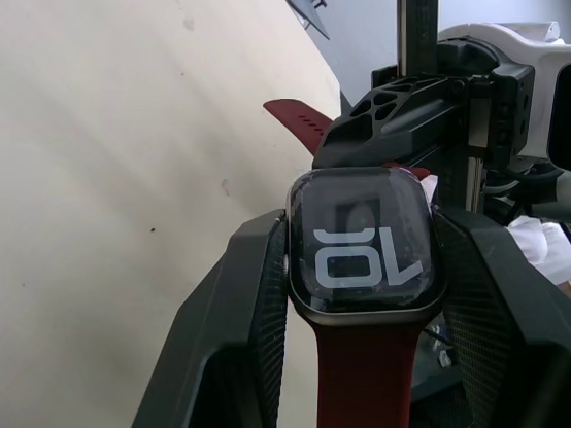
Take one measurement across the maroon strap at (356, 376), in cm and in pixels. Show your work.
True size ≈ 2.0 cm
Endpoints: (318, 376), (411, 376)
Size in pixels = 411 − 318 = 93 px
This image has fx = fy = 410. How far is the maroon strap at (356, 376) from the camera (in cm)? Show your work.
Distance = focal length × true size / size in pixels = 410 × 2.0 / 93 = 8.8 cm
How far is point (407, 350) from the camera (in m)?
0.086
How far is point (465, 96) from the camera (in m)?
0.147
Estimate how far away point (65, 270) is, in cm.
11.4
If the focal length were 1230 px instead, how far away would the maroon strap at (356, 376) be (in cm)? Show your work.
Distance = focal length × true size / size in pixels = 1230 × 2.0 / 93 = 26.5 cm
